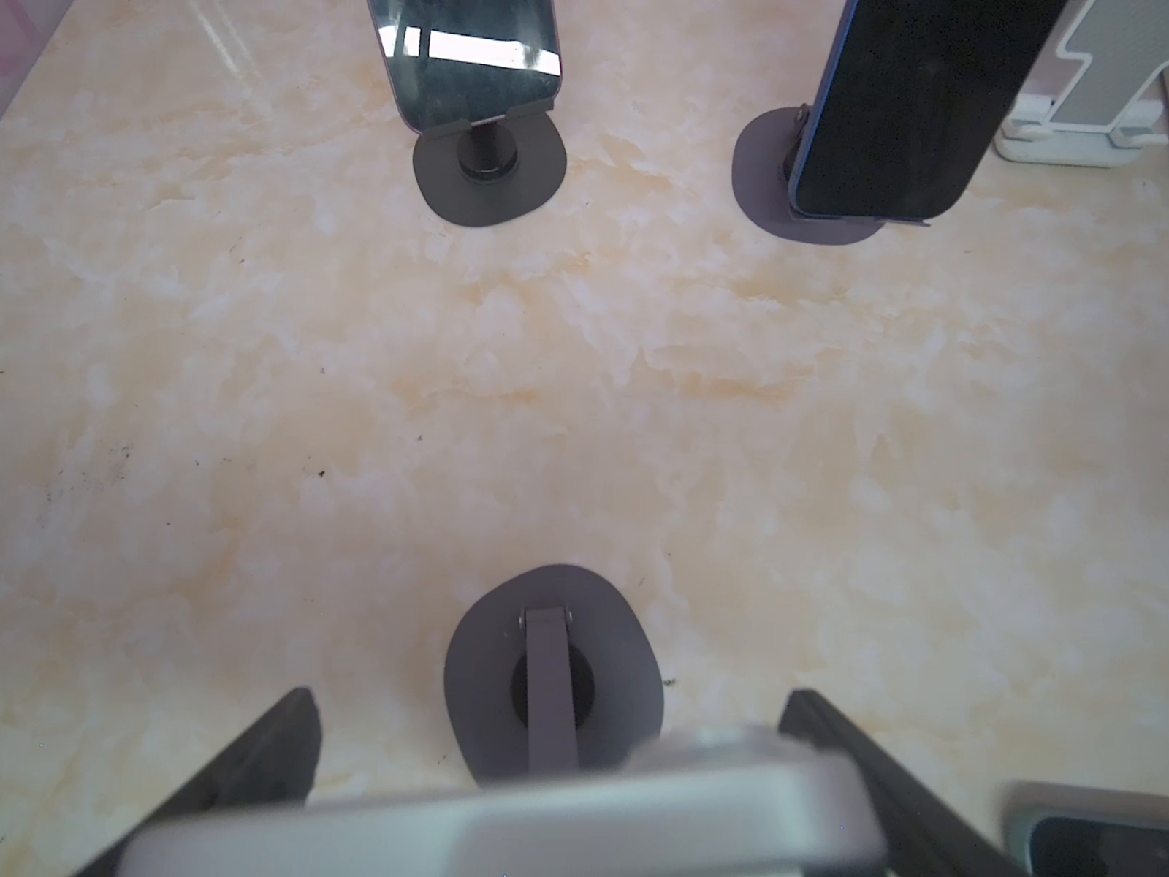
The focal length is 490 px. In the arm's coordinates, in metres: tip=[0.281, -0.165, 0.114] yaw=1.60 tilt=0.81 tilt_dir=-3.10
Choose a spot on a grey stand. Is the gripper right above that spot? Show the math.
Grey stand: at (554, 686)
Spot straight below the gripper: (543, 723)
Gap right in the picture ~ 0.002 m
Gap up in the picture ~ -0.002 m
Picture right, in the arm's axes = (cos(yaw), sin(yaw)) = (cos(1.60), sin(1.60)) = (-0.029, 1.000)
Picture up, in the arm's axes = (-sin(yaw), cos(yaw)) = (-1.000, -0.029)
Move = gap right * picture right + gap up * picture up = 0.002 * (-0.029, 1.000) + (-0.002) * (-1.000, -0.029) = (0.002, 0.002) m
New position = tip + move = (0.281, -0.165) + (0.002, 0.002) = (0.283, -0.163) m
Distance to move = sqrt(0.002**2 + 0.002**2) = 0.003 m
Lined up (within 0.02 m)? 0.003 < 0.02, so yes
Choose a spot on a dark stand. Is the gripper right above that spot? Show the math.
Dark stand: at (490, 172)
Spot straight below the gripper: (543, 723)
Gap right in the picture ~ -0.028 m
Gap up in the picture ~ 0.231 m
Picture right, in the arm's axes = (cos(yaw), sin(yaw)) = (cos(1.60), sin(1.60)) = (-0.029, 1.000)
Picture up, in the arm's axes = (-sin(yaw), cos(yaw)) = (-1.000, -0.029)
Move = gap right * picture right + gap up * picture up = -0.028 * (-0.029, 1.000) + 0.231 * (-1.000, -0.029) = (-0.230, -0.035) m
New position = tip + move = (0.281, -0.165) + (-0.230, -0.035) = (0.051, -0.200) m
Distance to move = sqrt((-0.230)**2 + (-0.035)**2) = 0.233 m
Lined up (within 0.02 m)? 0.233 >= 0.02, so no
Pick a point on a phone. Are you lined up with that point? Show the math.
Phone: at (928, 65)
Spot straight below the gripper: (543, 723)
Gap right in the picture ~ 0.141 m
Gap up in the picture ~ 0.194 m
Picture right, in the arm's axes = (cos(yaw), sin(yaw)) = (cos(1.60), sin(1.60)) = (-0.029, 1.000)
Picture up, in the arm's axes = (-sin(yaw), cos(yaw)) = (-1.000, -0.029)
Move = gap right * picture right + gap up * picture up = 0.141 * (-0.029, 1.000) + 0.194 * (-1.000, -0.029) = (-0.198, 0.135) m
New position = tip + move = (0.281, -0.165) + (-0.198, 0.135) = (0.083, -0.030) m
Distance to move = sqrt((-0.198)**2 + 0.135**2) = 0.240 m
Lined up (within 0.02 m)? 0.240 >= 0.02, so no
